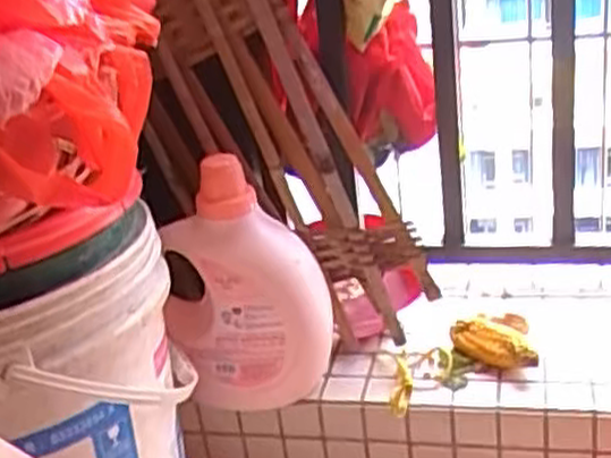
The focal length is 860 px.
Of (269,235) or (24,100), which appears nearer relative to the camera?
(24,100)

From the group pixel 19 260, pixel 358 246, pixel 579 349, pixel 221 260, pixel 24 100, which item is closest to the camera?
pixel 24 100

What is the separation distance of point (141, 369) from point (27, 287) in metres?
0.151

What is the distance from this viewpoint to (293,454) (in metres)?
1.013

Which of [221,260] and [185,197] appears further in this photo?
[185,197]

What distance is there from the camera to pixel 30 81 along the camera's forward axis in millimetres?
575

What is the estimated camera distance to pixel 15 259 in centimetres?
66.2

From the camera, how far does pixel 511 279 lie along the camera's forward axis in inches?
43.50

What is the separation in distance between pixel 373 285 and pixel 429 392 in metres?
0.141

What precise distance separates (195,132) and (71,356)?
34.9cm

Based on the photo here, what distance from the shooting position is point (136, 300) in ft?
2.492

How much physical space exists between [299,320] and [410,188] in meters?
0.238

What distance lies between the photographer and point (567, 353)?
118.4 cm

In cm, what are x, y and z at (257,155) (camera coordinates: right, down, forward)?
(-5.3, -8.1, 96.1)

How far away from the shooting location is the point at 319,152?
95.6cm

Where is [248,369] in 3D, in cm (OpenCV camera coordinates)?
(-6.2, 15.4, 95.3)

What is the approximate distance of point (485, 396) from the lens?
95.5cm

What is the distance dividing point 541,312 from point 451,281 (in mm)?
126

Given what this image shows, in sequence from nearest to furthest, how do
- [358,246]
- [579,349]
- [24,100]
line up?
[24,100] < [358,246] < [579,349]

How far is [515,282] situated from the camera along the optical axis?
1109 mm

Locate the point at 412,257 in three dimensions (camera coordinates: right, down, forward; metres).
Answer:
(0.123, 0.033, 0.996)

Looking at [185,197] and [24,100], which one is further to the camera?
[185,197]

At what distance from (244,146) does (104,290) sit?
0.297 metres
